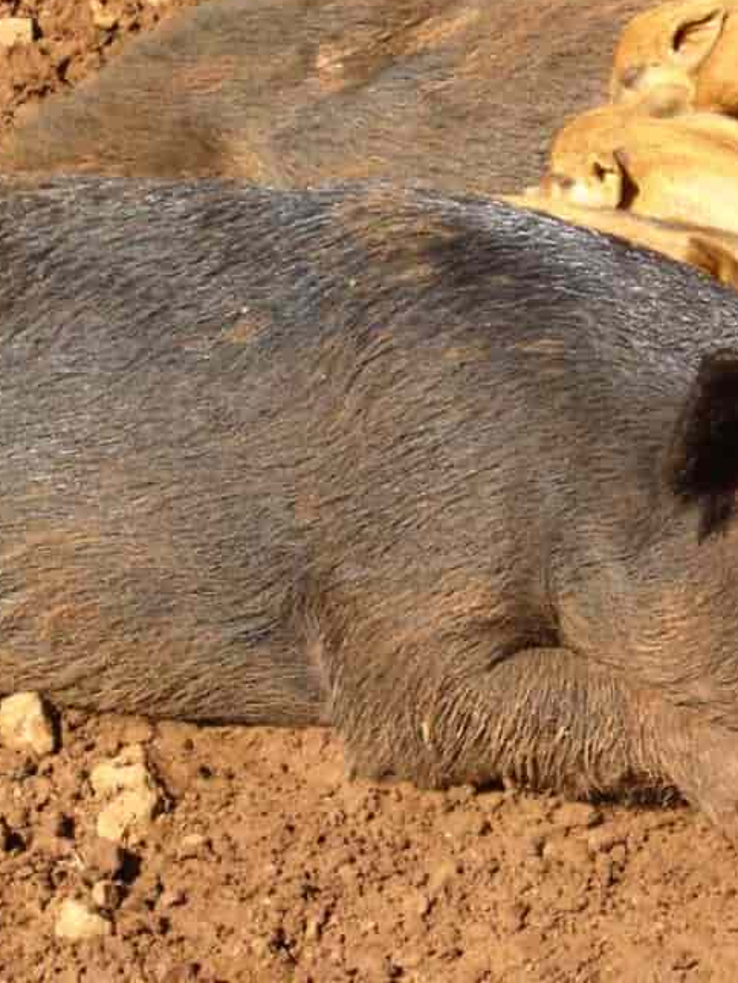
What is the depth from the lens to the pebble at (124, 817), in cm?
440.6
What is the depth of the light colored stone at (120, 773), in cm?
450.0
